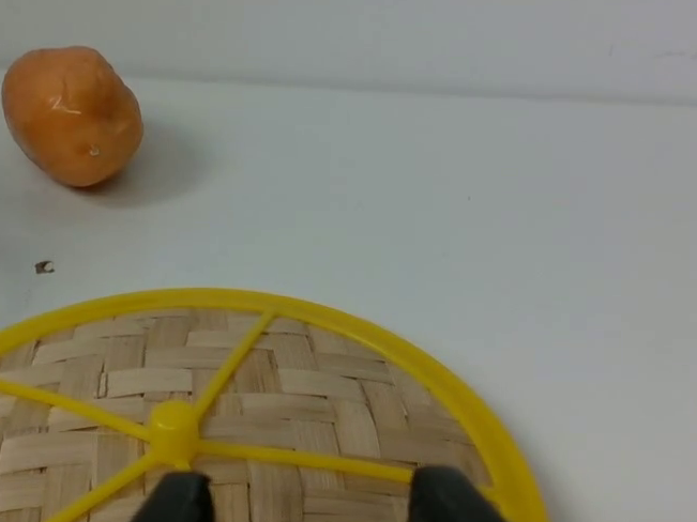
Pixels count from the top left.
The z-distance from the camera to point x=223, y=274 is 424 mm.
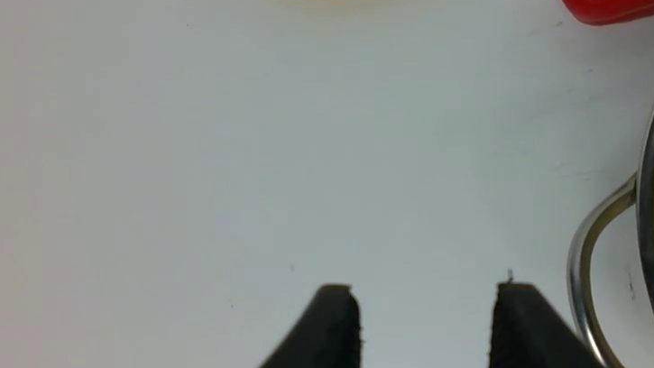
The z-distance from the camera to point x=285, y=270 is 426 mm.
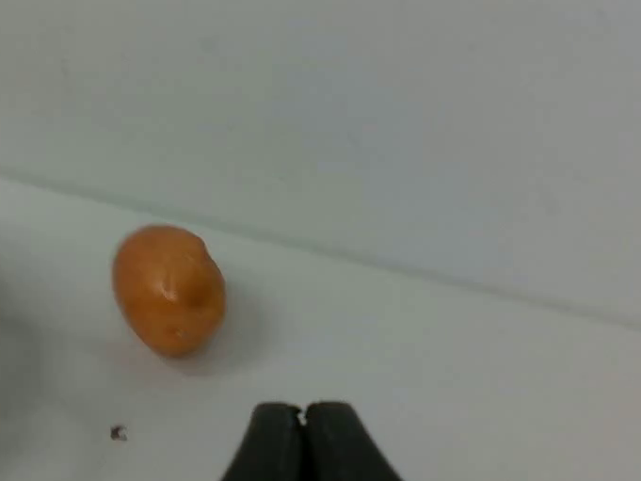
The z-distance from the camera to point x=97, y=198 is 621 mm.
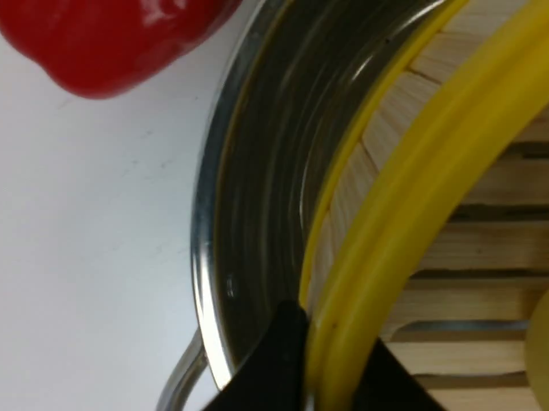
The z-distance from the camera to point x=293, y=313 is 106 mm.
